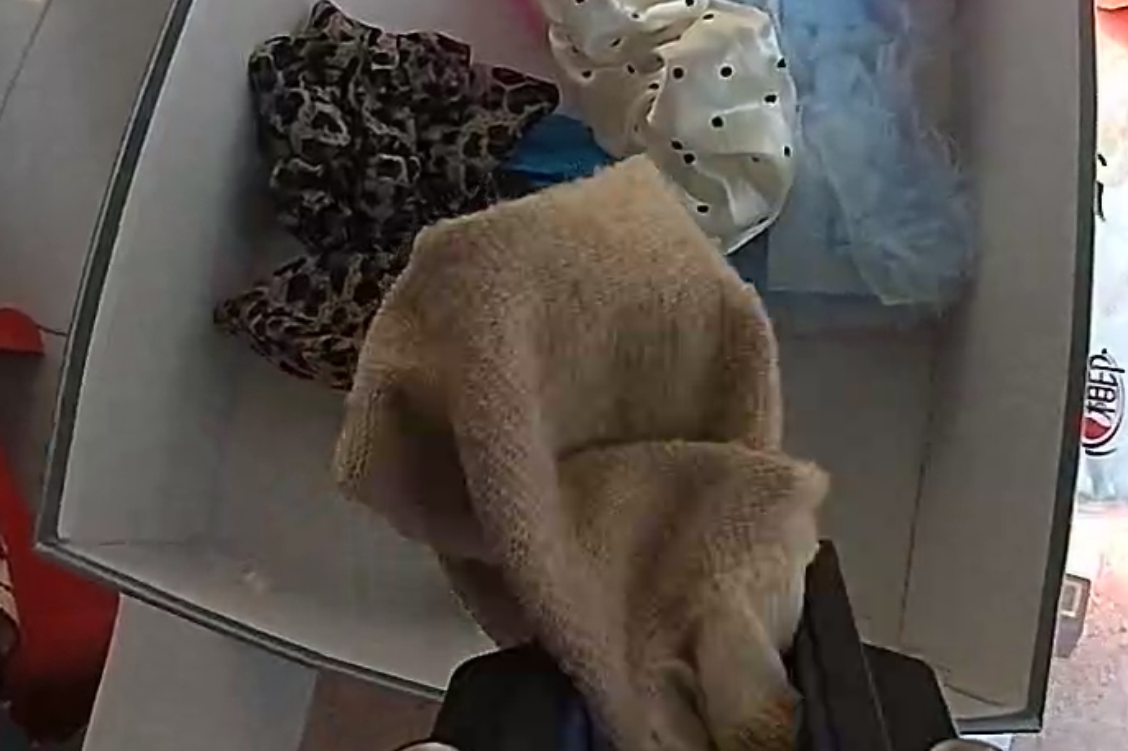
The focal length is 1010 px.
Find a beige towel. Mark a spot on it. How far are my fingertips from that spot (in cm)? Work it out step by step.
Where the fingertips would meet: at (688, 585), depth ≈ 13.1 cm
Beige towel: at (607, 416), depth ≈ 10.3 cm
Forward = object depth − fingertip depth = 10.3 − 13.1 = -2.8 cm
Right of the fingertips ≈ -0.8 cm
Down from the fingertips ≈ -2.5 cm
Total distance = √(forward² + right² + down²) = √((-2.8)² + (-0.8)² + (-2.5)²) = 3.8 cm
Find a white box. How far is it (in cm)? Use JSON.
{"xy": [1061, 119], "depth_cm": 22.0}
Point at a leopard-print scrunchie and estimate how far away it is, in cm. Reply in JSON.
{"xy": [370, 153], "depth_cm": 23.9}
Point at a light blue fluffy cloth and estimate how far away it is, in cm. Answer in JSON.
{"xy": [860, 119], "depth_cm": 26.2}
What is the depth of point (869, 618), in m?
0.275
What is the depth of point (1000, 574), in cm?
21.0
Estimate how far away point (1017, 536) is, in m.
0.207
